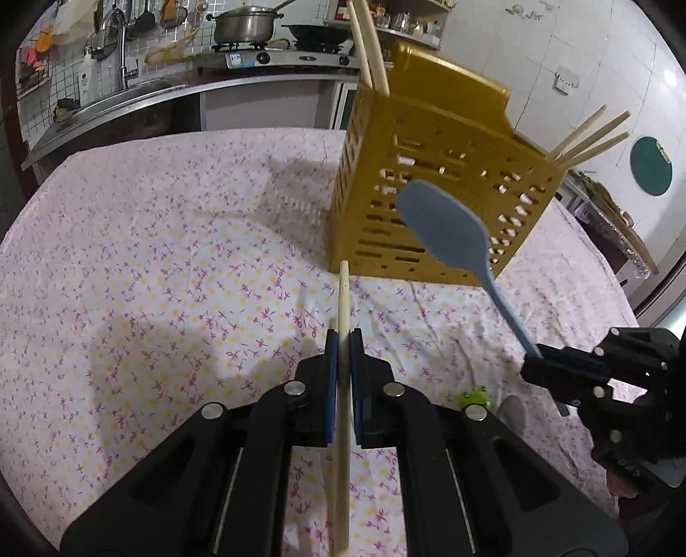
Measured from the camera, the surface at (420,354) is 17 cm away.
Measured in 3D, the distance from the surface at (215,276) to the surface at (420,354) is 15 cm.
Of the surface at (218,162) and the surface at (215,276), the one nearer the lens is the surface at (215,276).
Checking the surface at (264,419) against the surface at (505,102), the one with less depth is the surface at (264,419).
From the look of it, the surface at (308,307) is 17 cm from the camera.
The surface at (267,167) sits 27 cm from the camera.
